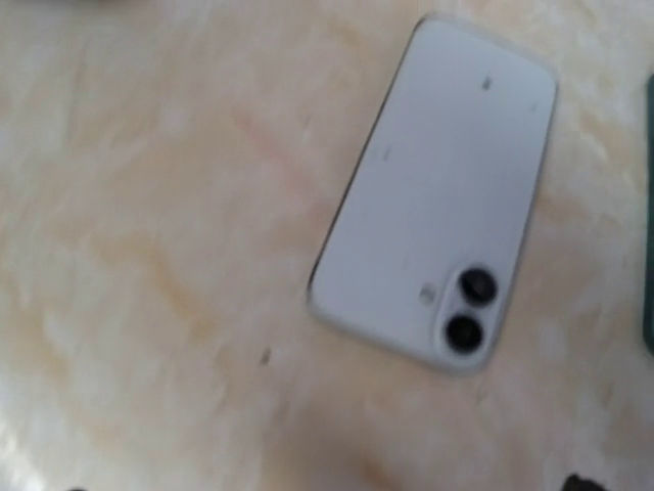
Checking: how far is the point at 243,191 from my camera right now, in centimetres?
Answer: Around 19.7 centimetres.
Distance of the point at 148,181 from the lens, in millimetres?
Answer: Roughly 194 millimetres from the viewpoint.
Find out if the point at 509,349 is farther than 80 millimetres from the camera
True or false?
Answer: True.
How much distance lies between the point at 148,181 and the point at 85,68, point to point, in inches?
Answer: Approximately 2.5 inches.
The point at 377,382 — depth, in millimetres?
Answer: I'd estimate 182 millimetres.
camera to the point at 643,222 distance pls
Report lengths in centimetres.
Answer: That's 21.4 centimetres.
